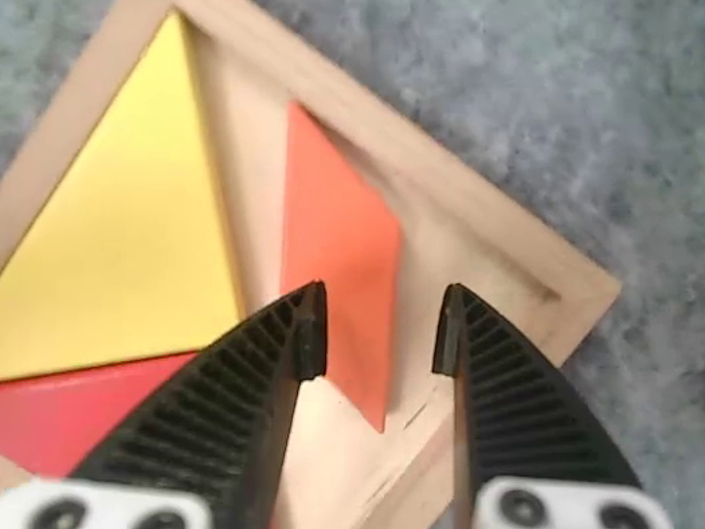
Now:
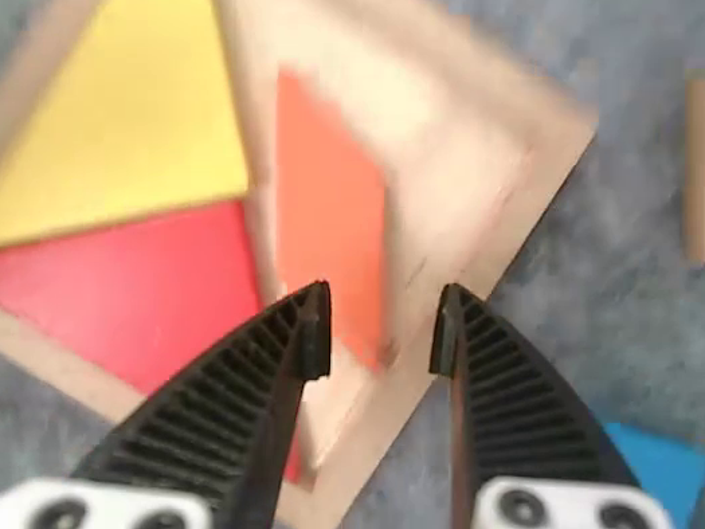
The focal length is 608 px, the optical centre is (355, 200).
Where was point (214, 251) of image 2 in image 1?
hidden
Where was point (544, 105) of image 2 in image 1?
[574, 270]
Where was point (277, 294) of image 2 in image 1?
hidden
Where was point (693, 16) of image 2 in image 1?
out of view
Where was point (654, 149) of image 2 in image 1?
[686, 312]
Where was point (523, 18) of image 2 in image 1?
[560, 168]
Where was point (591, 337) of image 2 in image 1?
hidden
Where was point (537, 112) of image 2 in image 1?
[566, 277]
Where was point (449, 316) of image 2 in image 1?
on the gripper
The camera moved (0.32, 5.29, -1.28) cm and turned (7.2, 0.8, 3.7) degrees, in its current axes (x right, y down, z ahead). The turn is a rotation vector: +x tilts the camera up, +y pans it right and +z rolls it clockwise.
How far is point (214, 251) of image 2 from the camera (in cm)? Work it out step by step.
Same point in image 1: hidden, so can't triangulate
Depth ≈ 14.6 cm
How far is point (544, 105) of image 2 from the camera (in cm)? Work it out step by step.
Same point in image 1: (574, 270)
Lens distortion: small
With the camera's turn undone = (574, 270) rotated by (-7.2, -0.8, -3.7) degrees = (576, 334)
Shift in y = 334 - 105 = 229 px
Pixels from centre = 334 - 200 = 134 px
Depth = (focal length * move down - pixels from centre * move ahead) / shift = (608 * 5.29 - 134 * (-1.28)) / 229 = (3216.32 - (-171.52)) / 229 = 3387.84 / 229 = 14.8 cm
